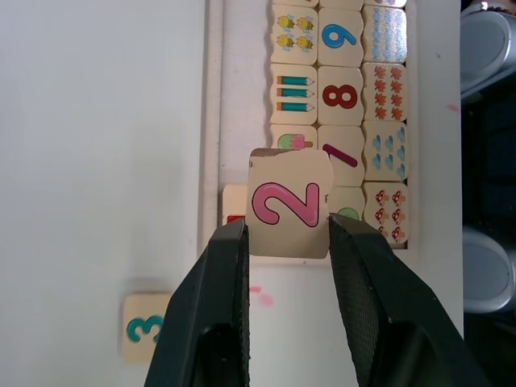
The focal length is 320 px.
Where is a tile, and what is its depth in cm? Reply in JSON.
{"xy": [289, 185], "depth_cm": 9.7}
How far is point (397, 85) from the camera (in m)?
0.191
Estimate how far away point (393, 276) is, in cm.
6.7
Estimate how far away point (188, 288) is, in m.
0.069
